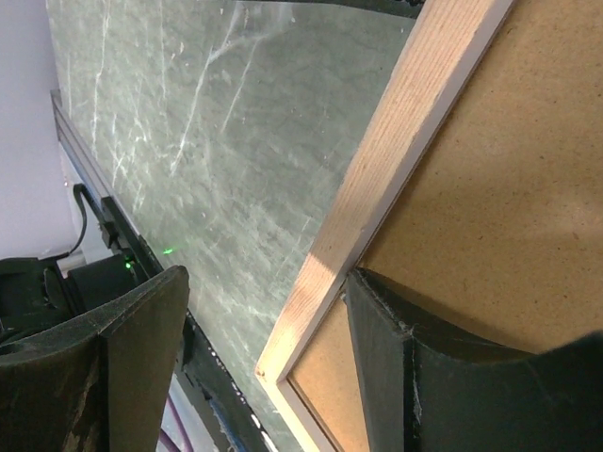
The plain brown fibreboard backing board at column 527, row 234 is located 84 mm from the end effector's fingertips.
